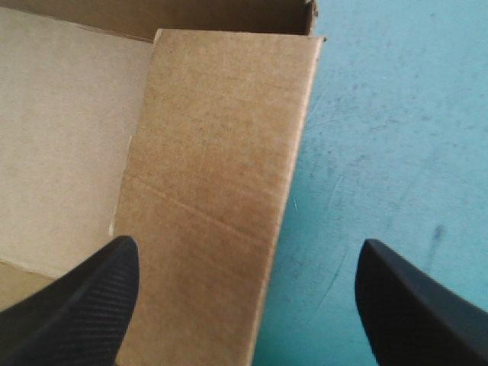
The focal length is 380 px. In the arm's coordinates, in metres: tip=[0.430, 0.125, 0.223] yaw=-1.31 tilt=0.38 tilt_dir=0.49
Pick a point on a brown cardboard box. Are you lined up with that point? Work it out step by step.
Brown cardboard box: pixel (207, 164)
Going straight down, the gripper lands at: (251, 252)
Gap right in the picture: about -0.020 m
Gap up in the picture: about 0.032 m
Picture right, in the arm's axes = (cos(yaw), sin(yaw)) = (cos(-1.31), sin(-1.31)) = (0.258, -0.966)
Picture up, in the arm's axes = (-sin(yaw), cos(yaw)) = (0.966, 0.258)
Move = gap right * picture right + gap up * picture up = -0.020 * (0.258, -0.966) + 0.032 * (0.966, 0.258) = (0.026, 0.028) m
New position = tip + move = (0.430, 0.125) + (0.026, 0.028) = (0.456, 0.153) m
Length of the move = sqrt(0.026^2 + 0.028^2) = 0.038 m
Lined up (within 0.02 m)? 0.038 >= 0.02, so no
